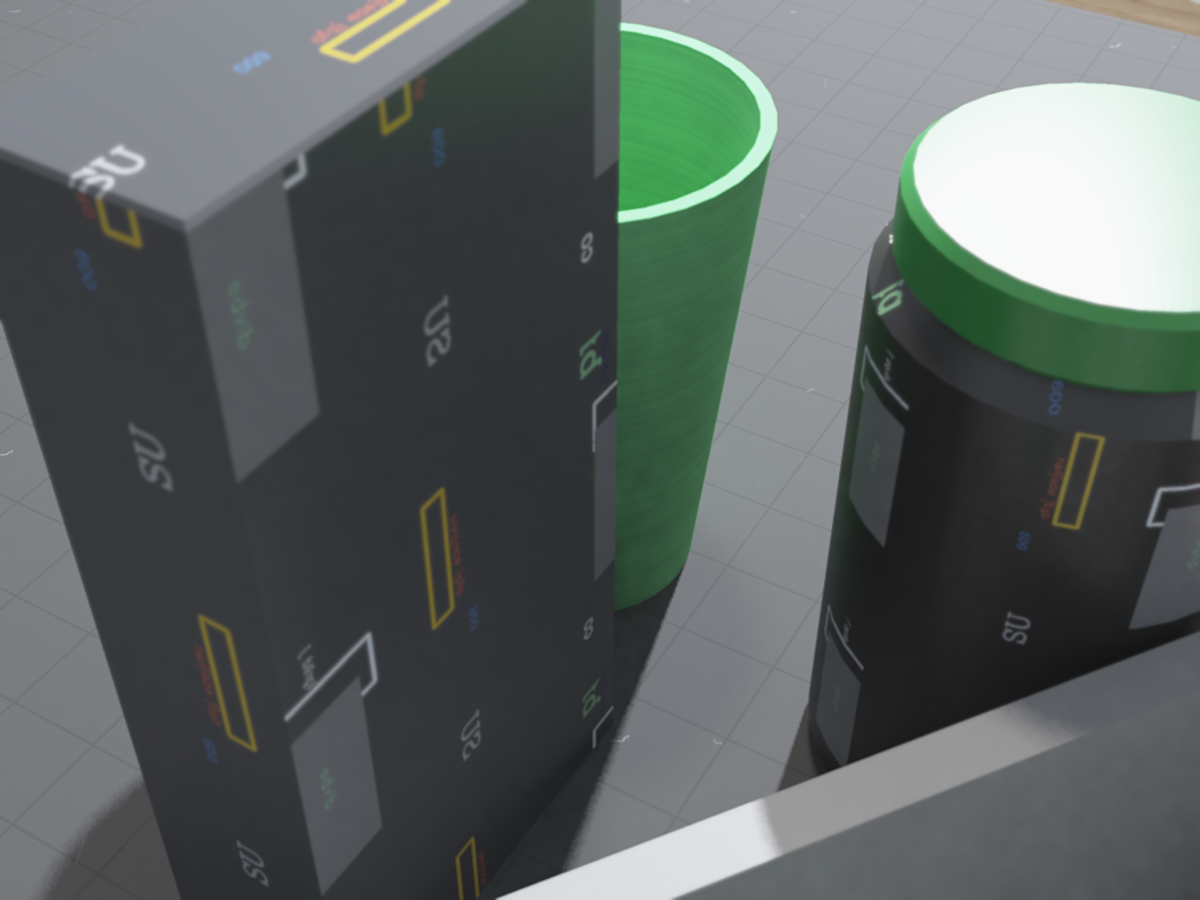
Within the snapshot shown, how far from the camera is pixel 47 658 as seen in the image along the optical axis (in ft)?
1.163

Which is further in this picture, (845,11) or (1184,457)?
(845,11)

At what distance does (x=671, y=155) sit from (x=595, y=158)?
108mm

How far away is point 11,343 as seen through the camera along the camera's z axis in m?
0.202

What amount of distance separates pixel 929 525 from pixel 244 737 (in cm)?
11.4

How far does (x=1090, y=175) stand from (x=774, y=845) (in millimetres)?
115

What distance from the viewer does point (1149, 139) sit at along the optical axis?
0.258 meters

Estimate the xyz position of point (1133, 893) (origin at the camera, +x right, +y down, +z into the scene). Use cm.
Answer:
(9.9, 8.2, 29.3)

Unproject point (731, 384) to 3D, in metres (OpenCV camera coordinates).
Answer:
(0.036, -0.018, 0.427)

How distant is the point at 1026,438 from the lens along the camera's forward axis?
238mm

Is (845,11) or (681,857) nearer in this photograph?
(681,857)

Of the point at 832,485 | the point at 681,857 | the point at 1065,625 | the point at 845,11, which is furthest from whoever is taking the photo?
the point at 845,11

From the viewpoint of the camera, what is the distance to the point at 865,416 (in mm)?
269

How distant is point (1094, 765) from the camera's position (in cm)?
25.3

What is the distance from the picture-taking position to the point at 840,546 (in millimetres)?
294

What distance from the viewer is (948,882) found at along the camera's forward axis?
0.257m

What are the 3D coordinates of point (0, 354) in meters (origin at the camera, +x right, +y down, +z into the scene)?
(-0.166, -0.026, 0.437)

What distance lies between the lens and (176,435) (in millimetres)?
192

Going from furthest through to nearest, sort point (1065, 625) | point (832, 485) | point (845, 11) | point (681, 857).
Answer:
point (845, 11) → point (832, 485) → point (1065, 625) → point (681, 857)

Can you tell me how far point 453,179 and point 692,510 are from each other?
16.6cm

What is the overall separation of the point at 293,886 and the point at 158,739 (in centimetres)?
3.2

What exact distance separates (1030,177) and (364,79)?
11.3 centimetres

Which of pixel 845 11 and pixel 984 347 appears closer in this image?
pixel 984 347
